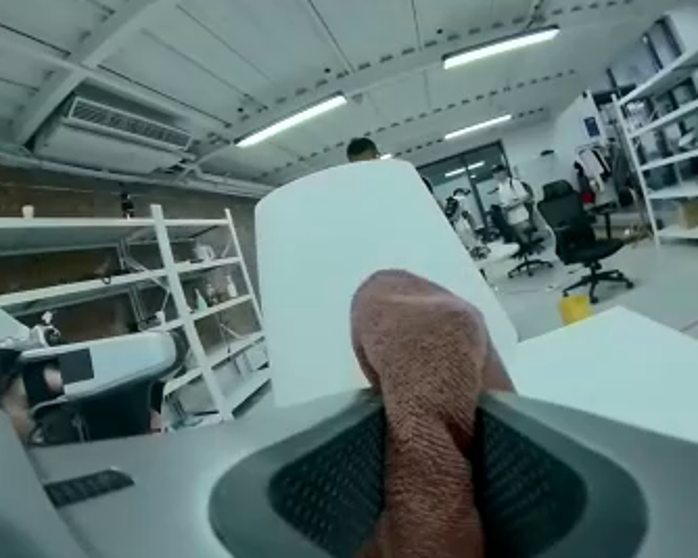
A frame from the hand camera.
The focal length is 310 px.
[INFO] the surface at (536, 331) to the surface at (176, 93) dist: 3.8 m.
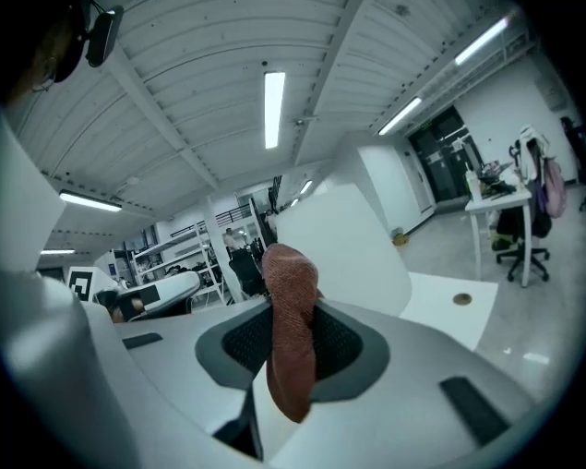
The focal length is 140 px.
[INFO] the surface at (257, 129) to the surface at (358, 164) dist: 2.3 m.
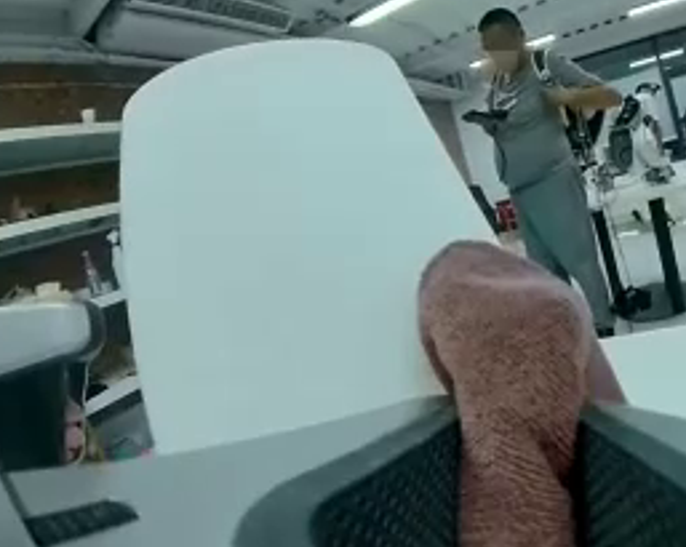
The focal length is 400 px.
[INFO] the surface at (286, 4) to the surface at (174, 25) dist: 1.0 m.
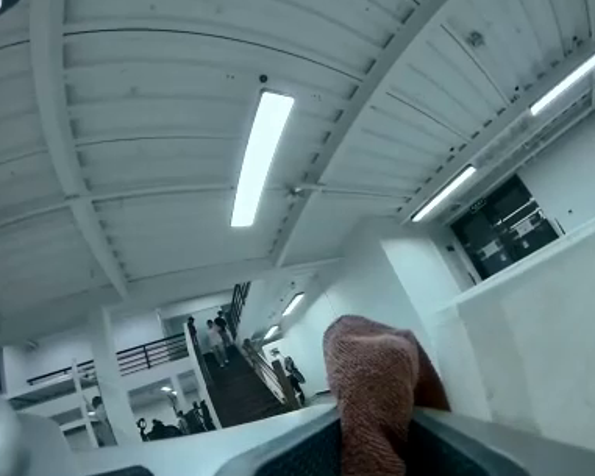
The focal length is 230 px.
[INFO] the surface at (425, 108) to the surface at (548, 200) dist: 3.0 m.
